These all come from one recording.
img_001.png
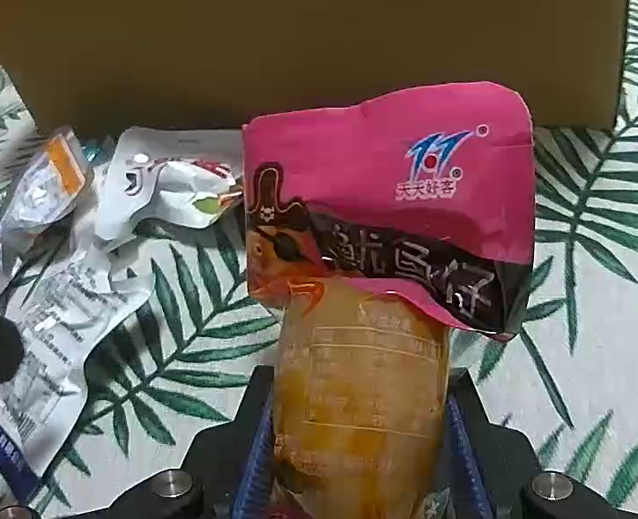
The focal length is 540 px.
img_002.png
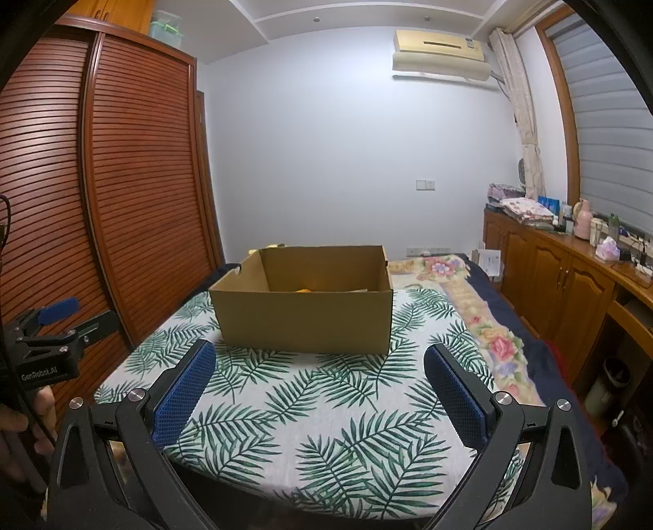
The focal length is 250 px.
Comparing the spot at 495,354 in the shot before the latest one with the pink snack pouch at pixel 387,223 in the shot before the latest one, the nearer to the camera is the pink snack pouch at pixel 387,223 in the shot before the latest one.
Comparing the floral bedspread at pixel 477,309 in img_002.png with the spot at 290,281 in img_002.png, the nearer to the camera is the spot at 290,281 in img_002.png.
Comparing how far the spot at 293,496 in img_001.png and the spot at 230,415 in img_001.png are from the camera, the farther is the spot at 230,415 in img_001.png.
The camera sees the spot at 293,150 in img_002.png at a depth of 79.2 in.
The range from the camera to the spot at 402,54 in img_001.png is 7.5 in.
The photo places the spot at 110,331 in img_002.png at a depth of 5.6 in.
